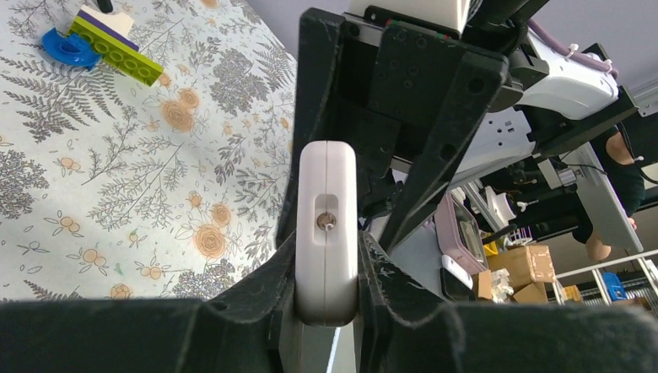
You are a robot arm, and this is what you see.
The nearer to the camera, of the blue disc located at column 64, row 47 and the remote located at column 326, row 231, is the remote.
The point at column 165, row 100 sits 18.6 inches from the camera.
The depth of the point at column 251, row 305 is 3.0 inches.
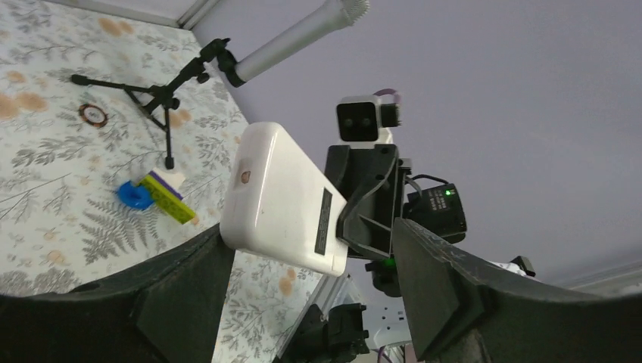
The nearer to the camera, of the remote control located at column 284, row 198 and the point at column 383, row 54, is the remote control located at column 284, row 198.
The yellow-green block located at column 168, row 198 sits 19.8 inches from the camera.
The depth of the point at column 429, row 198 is 13.7 inches.
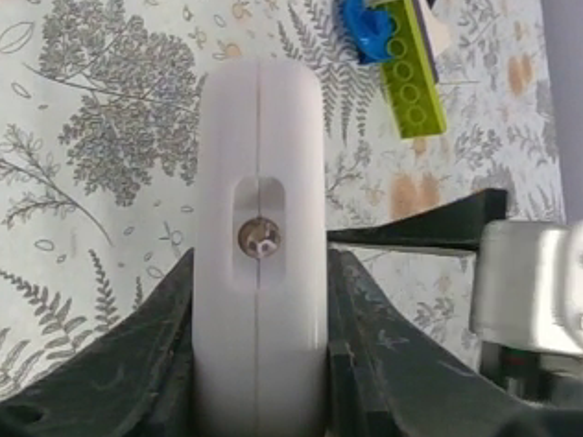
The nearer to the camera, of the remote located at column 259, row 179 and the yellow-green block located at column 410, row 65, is the remote.
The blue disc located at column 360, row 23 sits 19.3 inches from the camera.
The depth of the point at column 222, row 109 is 4.2 inches.
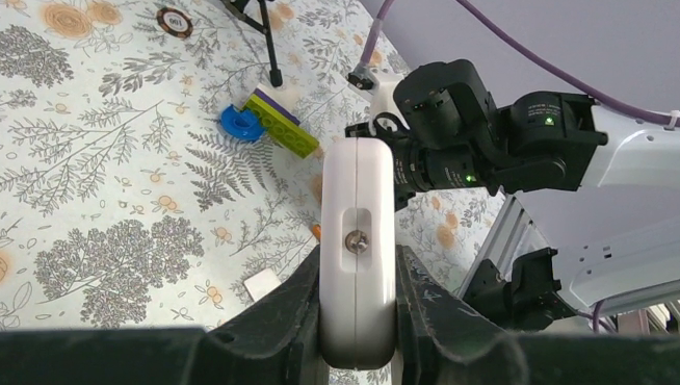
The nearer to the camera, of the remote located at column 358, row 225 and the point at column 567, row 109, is the remote located at column 358, row 225.
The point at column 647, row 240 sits 17.8 inches from the camera.
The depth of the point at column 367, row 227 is 3.9 inches.
